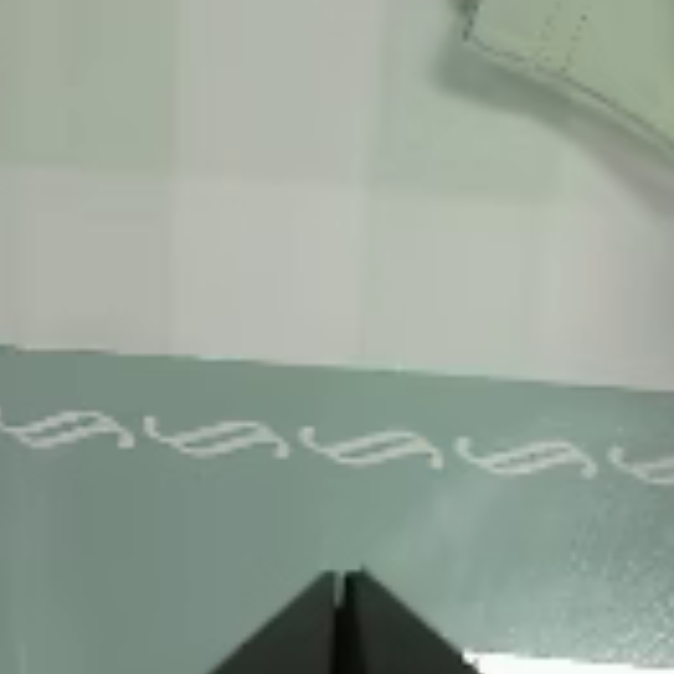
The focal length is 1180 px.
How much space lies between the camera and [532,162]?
0.935 ft

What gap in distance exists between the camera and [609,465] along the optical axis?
315 mm

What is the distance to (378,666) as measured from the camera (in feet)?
0.505

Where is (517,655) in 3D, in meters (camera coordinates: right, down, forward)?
(0.052, 0.092, 0.336)

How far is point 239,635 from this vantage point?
33.2cm

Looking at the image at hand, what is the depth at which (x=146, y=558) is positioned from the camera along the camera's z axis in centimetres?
32.2

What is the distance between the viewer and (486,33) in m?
0.273

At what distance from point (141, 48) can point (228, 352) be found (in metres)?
0.077

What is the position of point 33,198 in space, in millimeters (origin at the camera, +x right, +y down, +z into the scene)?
(-73, -33, 285)

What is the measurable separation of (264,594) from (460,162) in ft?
0.431

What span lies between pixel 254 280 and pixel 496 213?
2.43 inches

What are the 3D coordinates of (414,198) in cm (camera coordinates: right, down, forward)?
(1.9, -3.4, 28.8)

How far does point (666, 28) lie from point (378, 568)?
15.8 cm

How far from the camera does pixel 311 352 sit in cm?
30.1

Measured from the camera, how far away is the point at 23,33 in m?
0.270

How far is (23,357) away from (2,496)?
0.041 m

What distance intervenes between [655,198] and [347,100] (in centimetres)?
7.9

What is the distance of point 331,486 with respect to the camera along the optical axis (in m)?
0.315
